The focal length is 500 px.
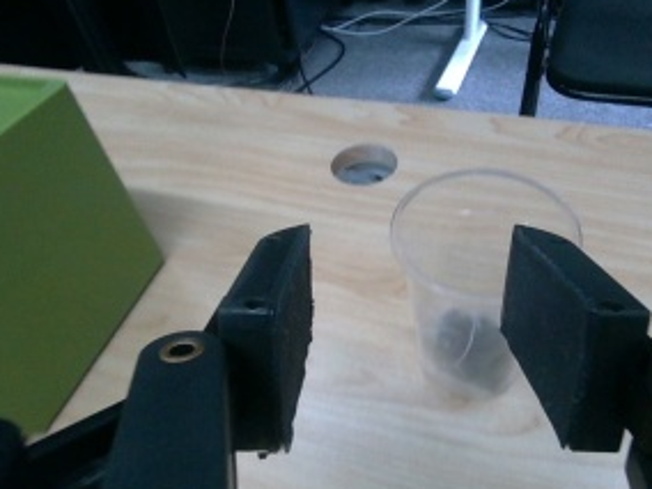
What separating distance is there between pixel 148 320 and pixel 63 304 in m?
0.053

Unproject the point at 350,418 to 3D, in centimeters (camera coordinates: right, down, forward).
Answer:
(1.2, 8.4, 23.8)

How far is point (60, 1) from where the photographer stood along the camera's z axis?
4.391ft

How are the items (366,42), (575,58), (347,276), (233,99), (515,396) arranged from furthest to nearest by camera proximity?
(366,42) → (575,58) → (233,99) → (347,276) → (515,396)

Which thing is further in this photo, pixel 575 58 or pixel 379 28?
pixel 379 28

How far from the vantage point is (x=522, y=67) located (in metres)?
1.570

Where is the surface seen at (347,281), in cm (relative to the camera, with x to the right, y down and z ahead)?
(1.4, 2.2, 29.7)

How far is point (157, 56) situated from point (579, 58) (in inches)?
51.42

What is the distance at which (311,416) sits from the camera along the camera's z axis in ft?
0.795

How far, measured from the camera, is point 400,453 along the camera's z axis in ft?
0.731

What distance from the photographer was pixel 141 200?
380 mm

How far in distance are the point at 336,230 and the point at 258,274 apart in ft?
0.802

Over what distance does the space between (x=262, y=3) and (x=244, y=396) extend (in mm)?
1614

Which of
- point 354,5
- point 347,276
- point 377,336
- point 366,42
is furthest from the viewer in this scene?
point 354,5

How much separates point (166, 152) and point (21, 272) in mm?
209

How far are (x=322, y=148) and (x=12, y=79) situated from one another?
0.679 feet

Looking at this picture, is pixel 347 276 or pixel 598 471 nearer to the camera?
pixel 598 471

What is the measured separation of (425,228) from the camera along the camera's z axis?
20.6 cm

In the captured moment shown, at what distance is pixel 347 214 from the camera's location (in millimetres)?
337

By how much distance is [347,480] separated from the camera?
218mm

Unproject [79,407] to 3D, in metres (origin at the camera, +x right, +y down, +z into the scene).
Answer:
(-0.127, 0.085, 0.265)

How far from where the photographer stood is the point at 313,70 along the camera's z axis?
1756 millimetres
